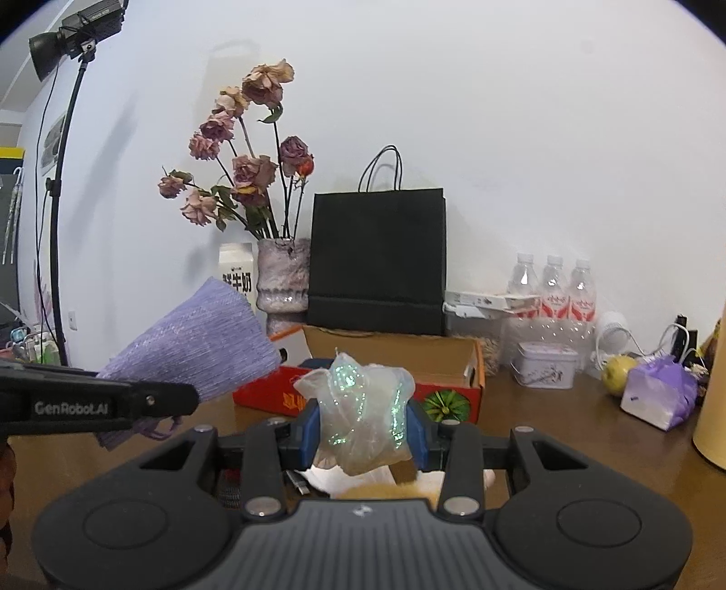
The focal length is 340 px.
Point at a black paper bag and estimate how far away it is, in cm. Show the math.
Position in the image: (376, 246)
Opposite edges: (375, 331), (381, 192)
Apparent size = √((381 - 375)² + (331 - 192)²) = 139 px
Actual size ≈ 25.2 cm
Distance from the camera = focal length · actual size / apparent size = 340 · 25.2 / 139 = 61.6 cm
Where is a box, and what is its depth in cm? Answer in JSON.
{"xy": [439, 363], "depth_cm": 57.5}
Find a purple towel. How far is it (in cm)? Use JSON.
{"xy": [210, 343], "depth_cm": 19.8}
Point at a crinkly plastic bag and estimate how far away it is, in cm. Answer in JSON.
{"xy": [361, 402], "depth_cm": 13.5}
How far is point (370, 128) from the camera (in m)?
0.645
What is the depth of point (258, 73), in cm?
38.0
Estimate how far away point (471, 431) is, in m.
0.091
